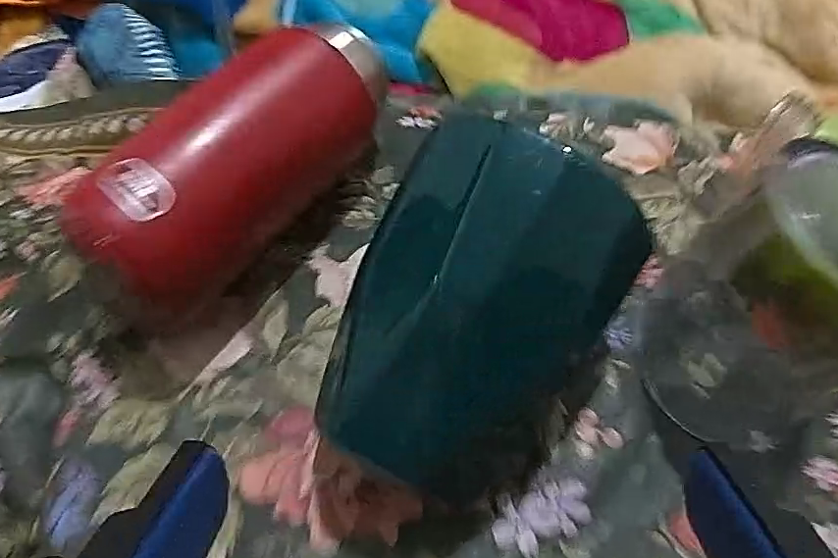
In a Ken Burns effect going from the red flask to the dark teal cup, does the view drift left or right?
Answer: right
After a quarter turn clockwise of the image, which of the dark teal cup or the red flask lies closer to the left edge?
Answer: the dark teal cup
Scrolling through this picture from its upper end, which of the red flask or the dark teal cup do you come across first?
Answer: the red flask
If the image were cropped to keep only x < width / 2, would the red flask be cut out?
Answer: no
